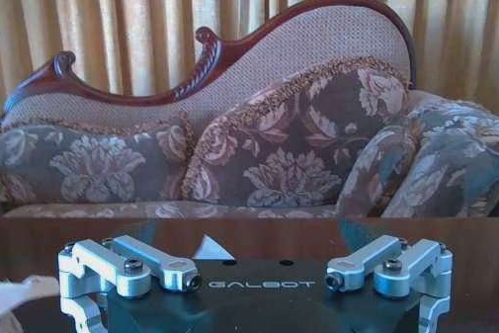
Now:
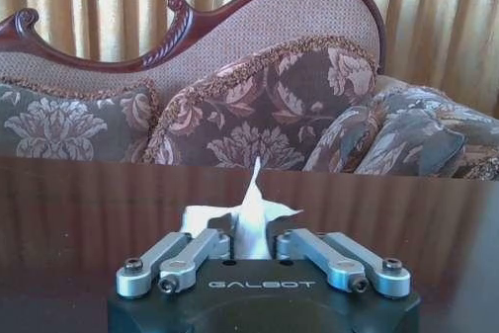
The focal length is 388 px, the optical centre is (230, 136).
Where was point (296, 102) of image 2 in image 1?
[329, 125]
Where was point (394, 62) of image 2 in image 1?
[425, 74]
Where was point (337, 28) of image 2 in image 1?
[365, 47]
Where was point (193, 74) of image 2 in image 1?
[224, 103]
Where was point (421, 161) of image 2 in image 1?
[465, 185]
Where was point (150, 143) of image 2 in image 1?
[187, 174]
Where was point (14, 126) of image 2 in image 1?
[58, 165]
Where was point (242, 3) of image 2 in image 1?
[268, 30]
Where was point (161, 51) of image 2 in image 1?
[192, 82]
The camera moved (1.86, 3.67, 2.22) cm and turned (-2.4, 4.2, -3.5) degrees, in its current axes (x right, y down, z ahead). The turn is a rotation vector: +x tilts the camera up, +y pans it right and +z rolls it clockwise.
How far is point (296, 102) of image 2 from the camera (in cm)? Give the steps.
Match in image 1: (329, 125)
Lens distortion: small
Without the rotation = (329, 125) rotated by (2.4, -4.2, 3.5) degrees = (300, 114)
Shift in y = 114 - 102 = 12 px
Pixels from centre = 114 - 136 = -22 px
Depth = (focal length * move down - pixels from centre * move ahead) / shift = (388 * 3.67 - (-22) * 2.22) / 12 = (1423.96 - (-48.84)) / 12 = 1472.8 / 12 = 122.7 cm
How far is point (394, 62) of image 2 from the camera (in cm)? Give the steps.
Match in image 1: (425, 74)
Lens distortion: small
Without the rotation = (425, 74) rotated by (2.4, -4.2, 3.5) degrees = (396, 70)
Shift in y = 70 - 62 = 8 px, too small to triangulate
Depth by eye: about 207.6 cm
